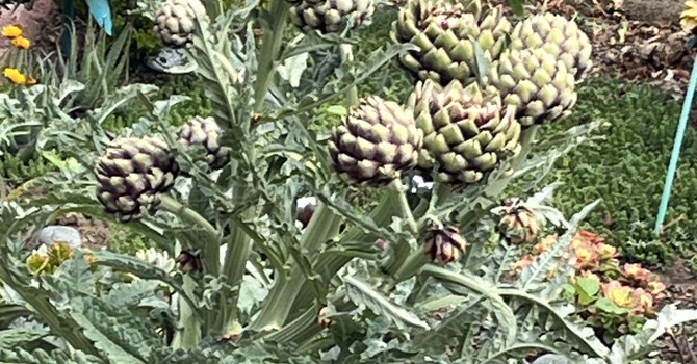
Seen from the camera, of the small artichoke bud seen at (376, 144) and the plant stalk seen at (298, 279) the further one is the plant stalk.
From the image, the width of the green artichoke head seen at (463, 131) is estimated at 0.11 meters.
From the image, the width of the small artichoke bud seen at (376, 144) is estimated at 0.09 meters.
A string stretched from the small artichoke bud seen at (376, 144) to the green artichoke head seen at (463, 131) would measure 0.09 meters.
